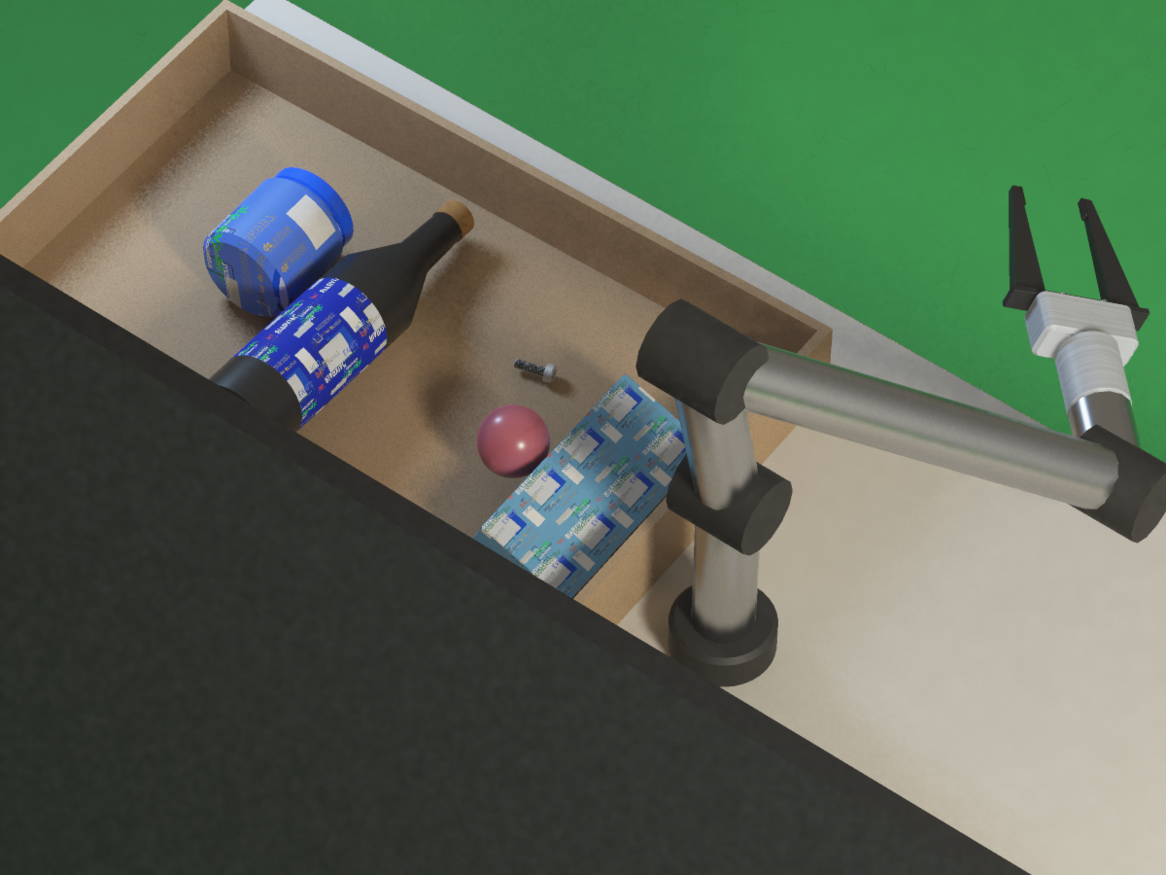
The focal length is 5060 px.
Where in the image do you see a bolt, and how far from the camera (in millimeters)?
[537, 369], 3977 millimeters

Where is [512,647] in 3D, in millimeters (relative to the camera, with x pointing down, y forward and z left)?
(132, 3167, 44)

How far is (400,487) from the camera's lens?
3915 millimetres

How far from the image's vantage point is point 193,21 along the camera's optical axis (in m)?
5.191

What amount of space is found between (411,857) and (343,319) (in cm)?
61.4

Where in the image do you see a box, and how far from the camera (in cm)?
[590,490], 385.3 cm

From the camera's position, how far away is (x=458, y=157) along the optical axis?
13.357 feet

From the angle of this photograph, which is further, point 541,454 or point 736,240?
point 736,240

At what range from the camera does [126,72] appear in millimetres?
5146

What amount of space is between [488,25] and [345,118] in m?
1.073

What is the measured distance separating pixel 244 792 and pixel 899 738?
0.528 metres

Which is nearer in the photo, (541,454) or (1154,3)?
(541,454)

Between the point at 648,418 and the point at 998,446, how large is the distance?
1.180 ft

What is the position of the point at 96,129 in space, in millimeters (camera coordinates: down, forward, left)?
(-246, 4051, 389)

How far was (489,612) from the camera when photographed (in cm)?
315.7

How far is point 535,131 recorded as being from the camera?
509.8 cm

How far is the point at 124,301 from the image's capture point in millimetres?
4032

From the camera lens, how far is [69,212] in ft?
13.372
